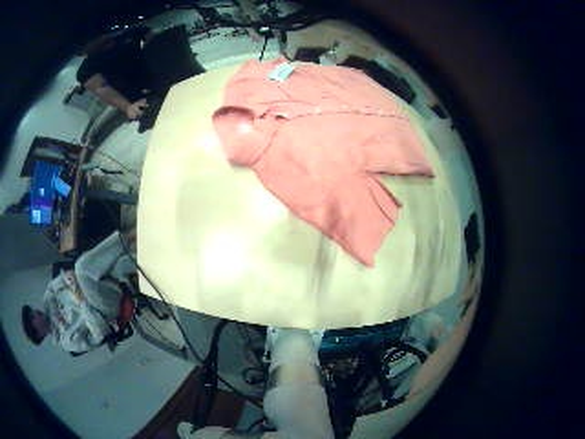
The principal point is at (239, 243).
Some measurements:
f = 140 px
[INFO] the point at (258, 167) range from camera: 22.7 cm
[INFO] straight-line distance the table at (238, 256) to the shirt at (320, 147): 25.6 cm
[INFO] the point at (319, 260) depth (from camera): 22.0 cm
